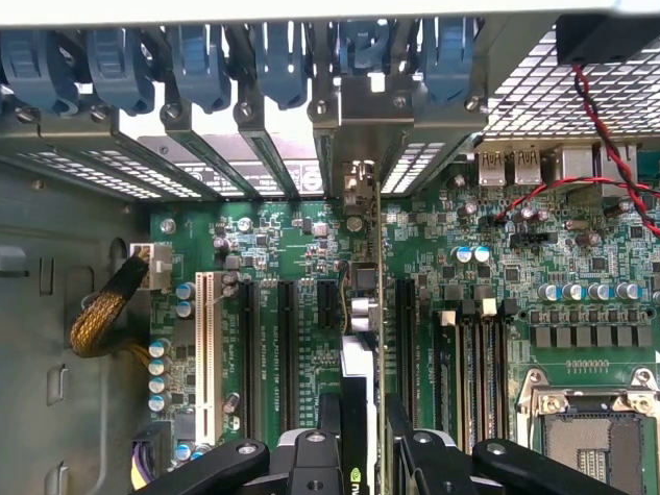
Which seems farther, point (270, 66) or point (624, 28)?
point (270, 66)

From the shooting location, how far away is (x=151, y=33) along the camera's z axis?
0.10 metres

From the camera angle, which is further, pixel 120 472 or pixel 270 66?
pixel 120 472

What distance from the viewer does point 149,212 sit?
0.22 m

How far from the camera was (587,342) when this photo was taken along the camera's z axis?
20.9 cm

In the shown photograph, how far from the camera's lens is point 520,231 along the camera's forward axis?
0.22m

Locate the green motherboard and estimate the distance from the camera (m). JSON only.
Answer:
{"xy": [518, 279], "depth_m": 0.216}

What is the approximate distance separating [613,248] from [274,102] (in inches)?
7.93

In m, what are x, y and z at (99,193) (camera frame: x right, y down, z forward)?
(-0.106, -0.025, 0.188)

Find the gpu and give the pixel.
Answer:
[359,377]

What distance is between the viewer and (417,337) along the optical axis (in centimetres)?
21.5

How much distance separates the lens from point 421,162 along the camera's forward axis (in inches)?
5.87

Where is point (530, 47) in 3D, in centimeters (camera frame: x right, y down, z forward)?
(5.3, -5.3, 10.8)

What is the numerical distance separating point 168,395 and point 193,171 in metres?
0.12

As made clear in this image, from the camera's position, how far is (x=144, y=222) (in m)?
0.22

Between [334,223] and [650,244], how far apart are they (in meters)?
0.17

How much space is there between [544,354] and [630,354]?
4.5 centimetres

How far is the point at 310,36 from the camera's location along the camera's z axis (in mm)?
103
